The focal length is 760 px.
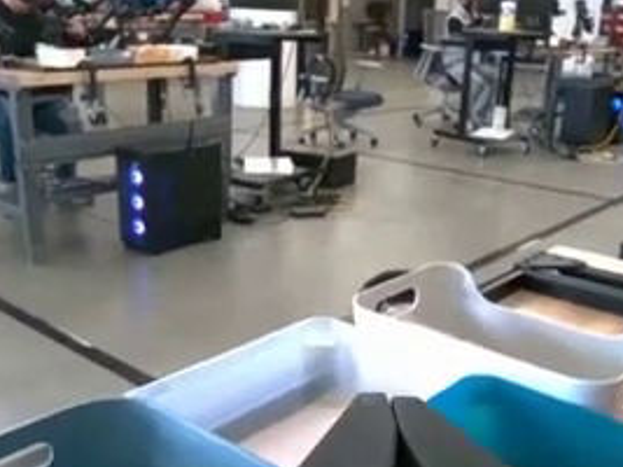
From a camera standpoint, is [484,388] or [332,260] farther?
[332,260]

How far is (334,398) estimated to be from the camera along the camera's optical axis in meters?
0.551

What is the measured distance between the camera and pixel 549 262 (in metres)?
0.849

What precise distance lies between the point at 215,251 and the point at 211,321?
0.864m

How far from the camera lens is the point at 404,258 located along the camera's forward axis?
144.29 inches

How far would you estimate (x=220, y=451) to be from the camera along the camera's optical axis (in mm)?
359

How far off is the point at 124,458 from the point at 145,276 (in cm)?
301.2

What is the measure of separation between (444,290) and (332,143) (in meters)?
4.631

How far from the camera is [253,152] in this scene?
4.916 m

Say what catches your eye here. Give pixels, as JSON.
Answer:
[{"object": "bins", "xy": [474, 419]}]

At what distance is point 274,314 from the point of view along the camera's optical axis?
9.700 feet

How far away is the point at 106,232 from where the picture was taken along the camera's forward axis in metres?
3.956

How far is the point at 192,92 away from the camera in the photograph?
381.5cm

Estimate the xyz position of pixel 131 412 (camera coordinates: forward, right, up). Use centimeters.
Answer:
(39.4, -9.5, -9.5)

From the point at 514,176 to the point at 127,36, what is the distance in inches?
116.52

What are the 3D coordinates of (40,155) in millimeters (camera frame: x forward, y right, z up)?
(3270, -1149, 326)

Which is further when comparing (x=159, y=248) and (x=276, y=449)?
(x=159, y=248)
